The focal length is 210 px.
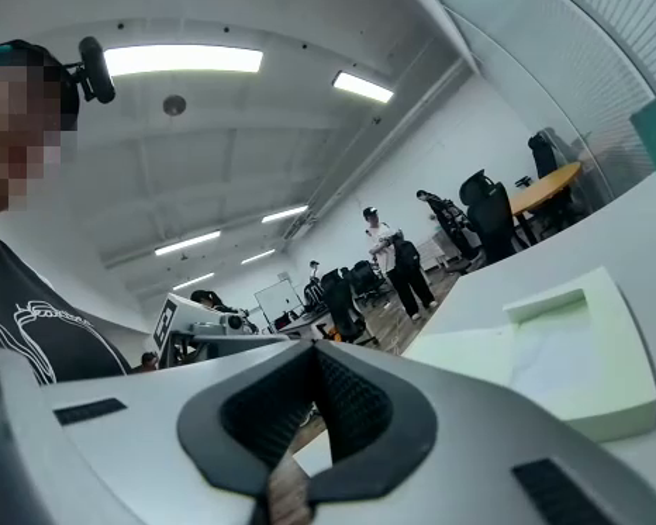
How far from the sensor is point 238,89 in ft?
7.518

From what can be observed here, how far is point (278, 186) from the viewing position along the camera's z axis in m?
5.151

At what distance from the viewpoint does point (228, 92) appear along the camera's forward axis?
7.398 ft

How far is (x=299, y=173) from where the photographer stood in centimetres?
513.3

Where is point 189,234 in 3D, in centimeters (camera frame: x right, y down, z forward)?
(-351.2, -66.9, 477.7)

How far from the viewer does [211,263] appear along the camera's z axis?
6.141 meters

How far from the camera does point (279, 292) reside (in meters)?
5.895

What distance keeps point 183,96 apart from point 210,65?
4.380ft

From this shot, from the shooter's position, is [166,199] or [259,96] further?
[166,199]

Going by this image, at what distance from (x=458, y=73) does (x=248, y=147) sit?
3.973 m

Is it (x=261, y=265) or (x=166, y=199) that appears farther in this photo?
(x=261, y=265)

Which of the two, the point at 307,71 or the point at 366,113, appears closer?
the point at 307,71

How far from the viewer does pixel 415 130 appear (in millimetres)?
3799

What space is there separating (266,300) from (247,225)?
2129 millimetres

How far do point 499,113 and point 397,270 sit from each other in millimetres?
3300

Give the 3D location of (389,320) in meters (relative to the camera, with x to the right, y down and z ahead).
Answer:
(1.075, 1.023, 3.649)

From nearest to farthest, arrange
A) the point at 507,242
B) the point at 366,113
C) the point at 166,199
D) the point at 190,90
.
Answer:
the point at 507,242, the point at 190,90, the point at 166,199, the point at 366,113

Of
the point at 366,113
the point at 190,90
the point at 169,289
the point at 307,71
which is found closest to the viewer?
the point at 190,90

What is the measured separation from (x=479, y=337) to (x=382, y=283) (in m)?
4.892

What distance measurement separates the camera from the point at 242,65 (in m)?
1.291

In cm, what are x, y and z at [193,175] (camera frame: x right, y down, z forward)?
(-247.4, -157.3, 331.1)

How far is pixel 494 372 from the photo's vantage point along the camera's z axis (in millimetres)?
330

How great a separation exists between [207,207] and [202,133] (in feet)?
6.753
